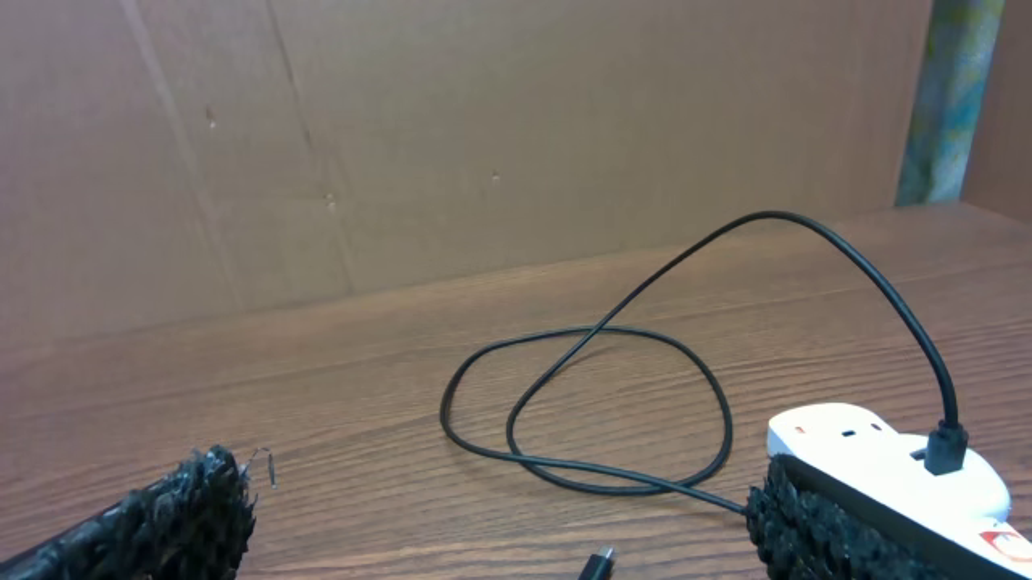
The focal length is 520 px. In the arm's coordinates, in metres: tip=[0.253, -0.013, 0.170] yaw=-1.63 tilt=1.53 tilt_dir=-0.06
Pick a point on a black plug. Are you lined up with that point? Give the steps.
Black plug: at (947, 440)
Where the gripper would land if lowered straight down: below the image
Offset right in the image ≈ 0.119 m
Offset up in the image ≈ 0.044 m
Image right, in the arm's axes = (cos(yaw), sin(yaw)) = (cos(-1.63), sin(-1.63)) = (-0.059, -0.998)
Image up, in the arm's axes = (-sin(yaw), cos(yaw)) = (0.998, -0.059)
Move = offset right × image right + offset up × image up = 0.119 × (-0.059, -0.998) + 0.044 × (0.998, -0.059) = (0.037, -0.121) m
New position = tip + move = (0.253, -0.013) + (0.037, -0.121) = (0.290, -0.134) m
Length of the move = √(0.037² + (-0.121)²) = 0.127 m
Lined up (within 0.02 m)? 0.127 ≥ 0.02, so no
